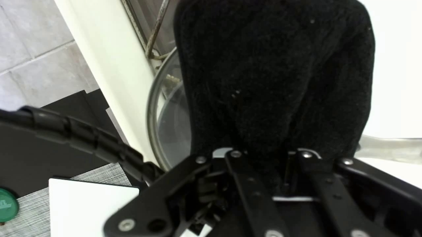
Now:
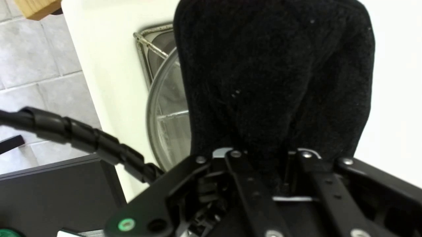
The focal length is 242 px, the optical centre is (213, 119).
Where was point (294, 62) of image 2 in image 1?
moved
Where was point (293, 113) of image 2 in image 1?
moved
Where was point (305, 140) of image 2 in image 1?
moved
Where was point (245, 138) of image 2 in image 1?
moved
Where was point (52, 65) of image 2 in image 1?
[21, 49]
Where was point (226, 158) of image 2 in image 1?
on the gripper
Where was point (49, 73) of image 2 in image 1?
[20, 58]
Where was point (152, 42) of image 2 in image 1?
out of view
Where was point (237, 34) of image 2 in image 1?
moved
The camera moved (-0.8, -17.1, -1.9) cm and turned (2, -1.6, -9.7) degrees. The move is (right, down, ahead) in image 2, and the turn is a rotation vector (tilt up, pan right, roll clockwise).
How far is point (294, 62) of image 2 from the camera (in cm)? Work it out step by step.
Same point in image 1: it moved, so can't triangulate
Depth by eye ≈ 12.2 cm
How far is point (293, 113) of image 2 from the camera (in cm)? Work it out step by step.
Same point in image 1: it moved, so can't triangulate
Depth by eye ≈ 13.9 cm
